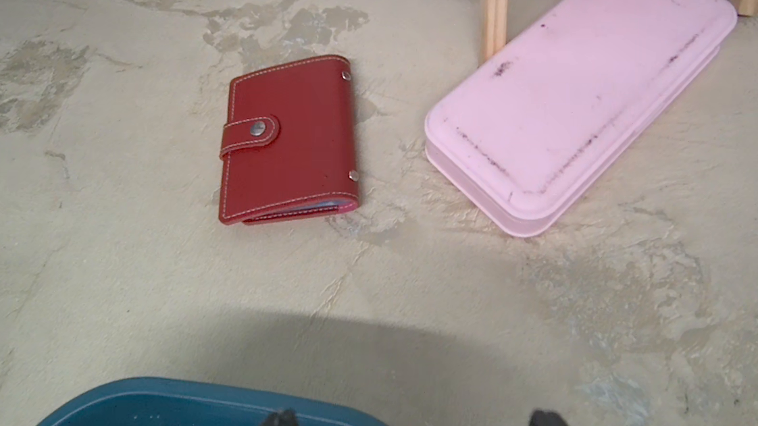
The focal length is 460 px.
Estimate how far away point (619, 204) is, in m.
0.258
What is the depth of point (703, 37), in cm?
27.4
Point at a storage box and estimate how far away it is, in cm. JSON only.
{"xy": [538, 122], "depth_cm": 25.2}
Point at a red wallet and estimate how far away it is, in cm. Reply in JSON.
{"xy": [290, 175], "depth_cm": 26.3}
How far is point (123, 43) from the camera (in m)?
0.360
